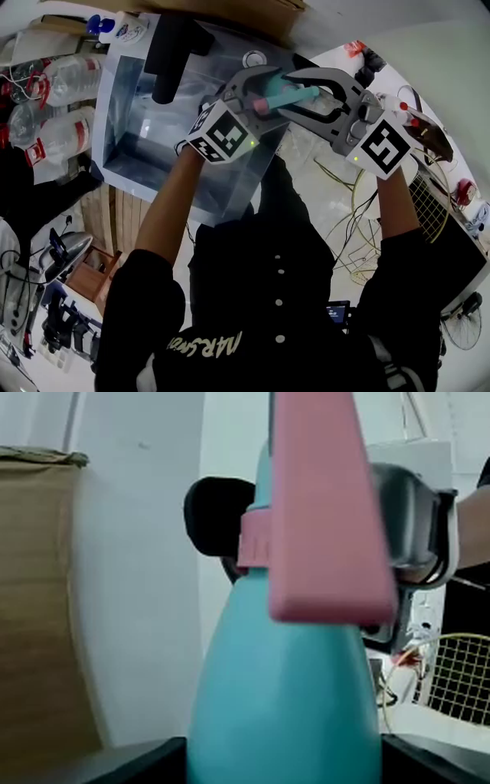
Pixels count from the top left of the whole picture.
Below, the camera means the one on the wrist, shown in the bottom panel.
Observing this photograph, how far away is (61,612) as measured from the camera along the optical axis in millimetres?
130

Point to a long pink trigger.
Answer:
(322,481)

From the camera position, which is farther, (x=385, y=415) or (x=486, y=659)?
(x=385, y=415)

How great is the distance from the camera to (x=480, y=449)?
1681mm

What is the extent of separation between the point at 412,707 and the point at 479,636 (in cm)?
39.2

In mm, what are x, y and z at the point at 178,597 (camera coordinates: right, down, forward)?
(-53, 7, 194)

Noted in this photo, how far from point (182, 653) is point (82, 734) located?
0.315 feet

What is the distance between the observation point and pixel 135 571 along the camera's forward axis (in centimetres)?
17.0

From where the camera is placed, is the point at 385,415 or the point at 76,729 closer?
the point at 76,729

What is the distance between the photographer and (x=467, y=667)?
26.24 inches

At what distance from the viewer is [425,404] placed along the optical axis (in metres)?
1.813

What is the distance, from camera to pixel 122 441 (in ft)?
0.507

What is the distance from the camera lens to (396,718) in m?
0.738

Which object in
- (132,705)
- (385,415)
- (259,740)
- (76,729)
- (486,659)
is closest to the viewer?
(259,740)

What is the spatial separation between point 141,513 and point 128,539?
0.81 inches

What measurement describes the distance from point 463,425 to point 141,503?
330.9cm

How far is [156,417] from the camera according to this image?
167 mm

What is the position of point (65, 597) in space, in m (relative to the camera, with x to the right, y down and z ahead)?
(-0.105, 0.004, 0.132)
